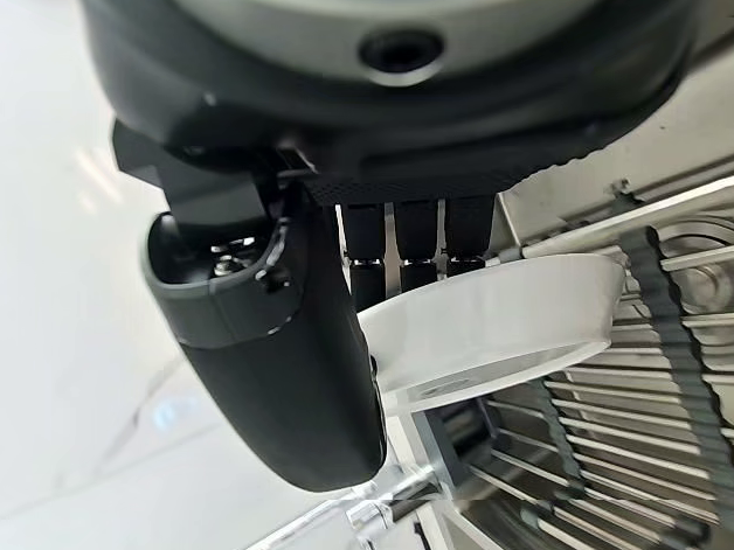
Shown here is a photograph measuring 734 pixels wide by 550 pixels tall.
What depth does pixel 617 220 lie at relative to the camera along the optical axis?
6.89 inches

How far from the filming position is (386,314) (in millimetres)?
125

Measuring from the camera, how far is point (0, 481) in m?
0.32

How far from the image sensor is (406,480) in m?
0.34

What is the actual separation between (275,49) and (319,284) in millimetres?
33

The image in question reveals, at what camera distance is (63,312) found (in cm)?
35.3

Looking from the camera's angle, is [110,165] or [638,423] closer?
[638,423]

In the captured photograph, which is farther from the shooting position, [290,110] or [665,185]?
[665,185]

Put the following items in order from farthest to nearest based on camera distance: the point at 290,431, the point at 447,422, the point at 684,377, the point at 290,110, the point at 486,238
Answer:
the point at 447,422 → the point at 684,377 → the point at 486,238 → the point at 290,431 → the point at 290,110

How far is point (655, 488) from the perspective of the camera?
0.674 ft

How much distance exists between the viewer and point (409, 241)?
0.452 ft

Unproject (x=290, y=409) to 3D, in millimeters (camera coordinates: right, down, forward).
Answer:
(-14, 24, 63)

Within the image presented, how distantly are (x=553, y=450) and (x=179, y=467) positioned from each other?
0.36 m

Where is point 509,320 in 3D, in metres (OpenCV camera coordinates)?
(0.051, 0.016, 0.126)

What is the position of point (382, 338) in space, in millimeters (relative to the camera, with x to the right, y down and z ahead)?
(6, 23, 125)

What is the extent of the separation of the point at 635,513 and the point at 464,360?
0.19 meters

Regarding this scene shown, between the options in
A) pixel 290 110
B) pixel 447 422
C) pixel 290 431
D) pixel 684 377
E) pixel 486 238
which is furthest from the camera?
pixel 447 422

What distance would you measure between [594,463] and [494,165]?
11.00 inches

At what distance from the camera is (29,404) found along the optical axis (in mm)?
333

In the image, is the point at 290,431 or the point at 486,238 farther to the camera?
the point at 486,238

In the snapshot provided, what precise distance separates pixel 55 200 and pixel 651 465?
1.800 ft

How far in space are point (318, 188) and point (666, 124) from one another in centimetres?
15.9

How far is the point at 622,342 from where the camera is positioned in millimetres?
204
